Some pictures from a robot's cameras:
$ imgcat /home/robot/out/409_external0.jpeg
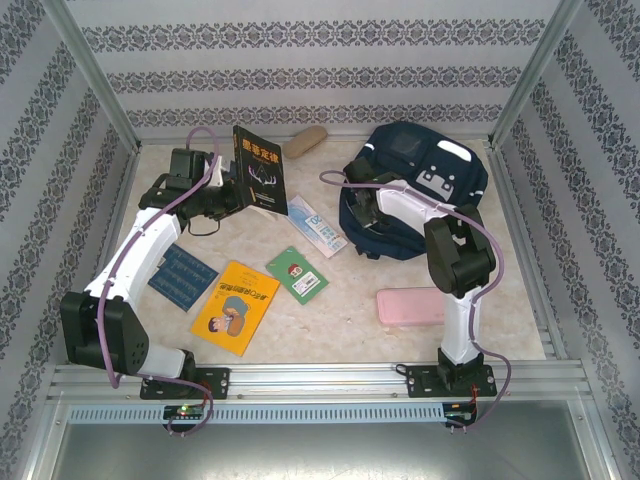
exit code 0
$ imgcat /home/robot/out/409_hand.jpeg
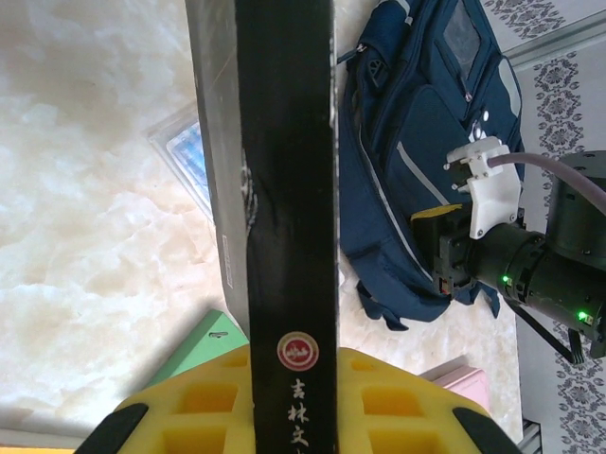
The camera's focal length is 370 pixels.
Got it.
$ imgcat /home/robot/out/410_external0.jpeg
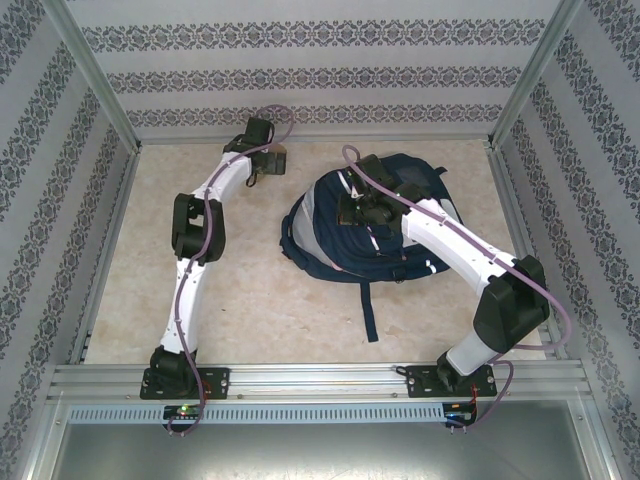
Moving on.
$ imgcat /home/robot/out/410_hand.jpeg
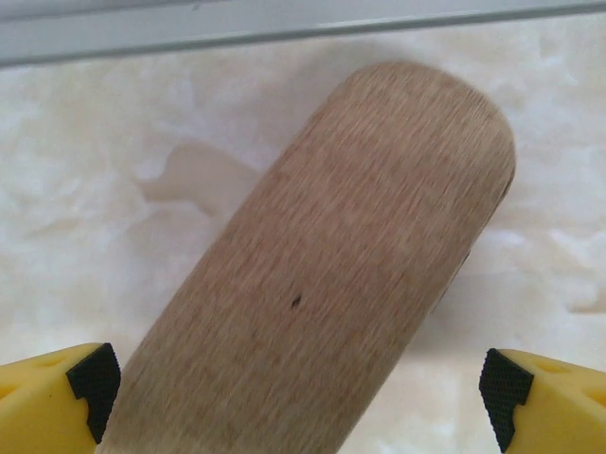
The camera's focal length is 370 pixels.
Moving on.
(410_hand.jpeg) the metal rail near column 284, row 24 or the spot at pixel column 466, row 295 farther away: The metal rail near column 284, row 24
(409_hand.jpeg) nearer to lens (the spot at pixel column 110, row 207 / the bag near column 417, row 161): The spot at pixel column 110, row 207
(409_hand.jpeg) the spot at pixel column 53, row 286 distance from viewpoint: 9 inches
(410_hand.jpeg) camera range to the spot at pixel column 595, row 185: 5 inches
